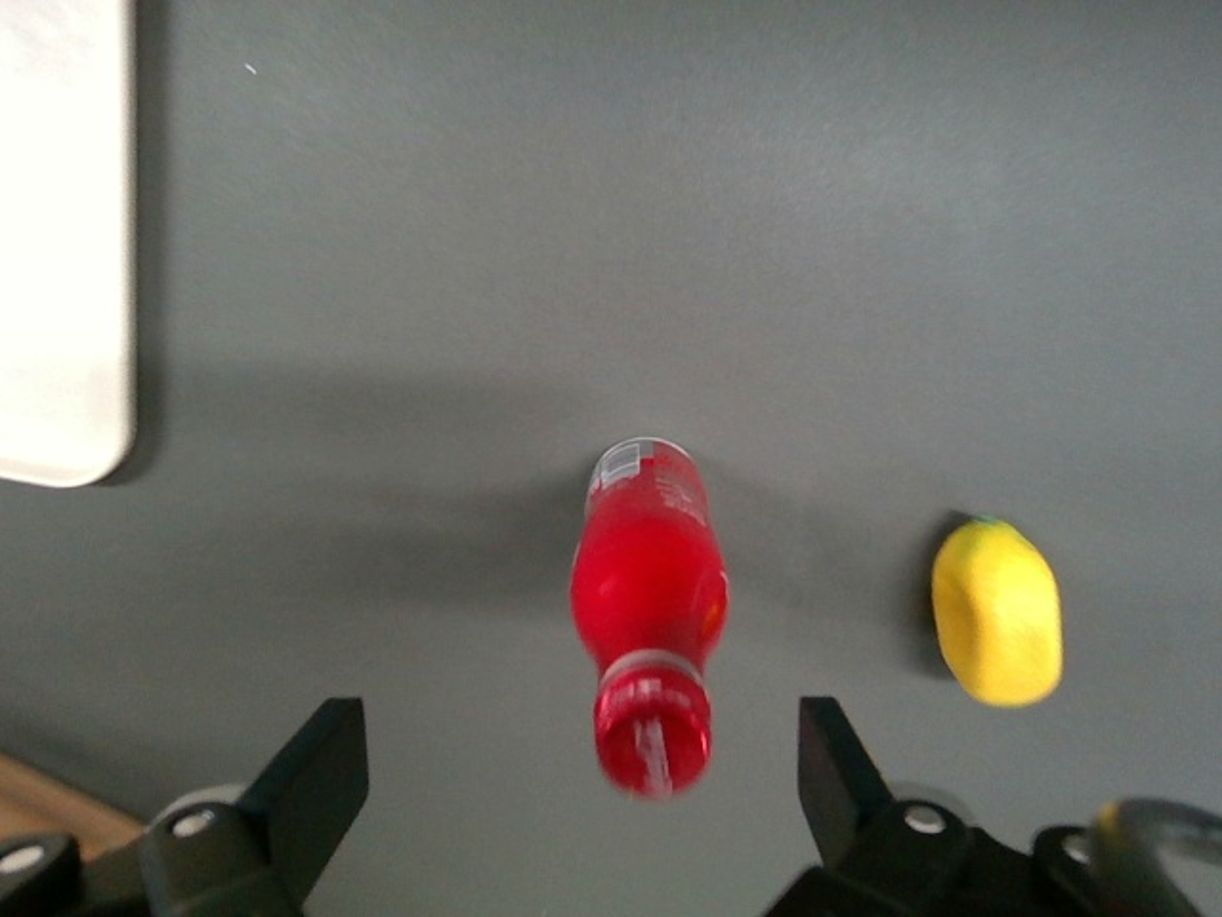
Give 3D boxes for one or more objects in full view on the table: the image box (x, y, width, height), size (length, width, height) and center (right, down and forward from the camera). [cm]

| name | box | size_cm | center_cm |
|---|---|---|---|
| red bottle | [571, 437, 156, 362] | [4.3, 3.9, 18.2] | [1.2, 2.9, 24.6] |
| yellow lemon | [932, 518, 130, 189] | [7.6, 4.2, 4.4] | [16.8, 6.5, 32.6] |

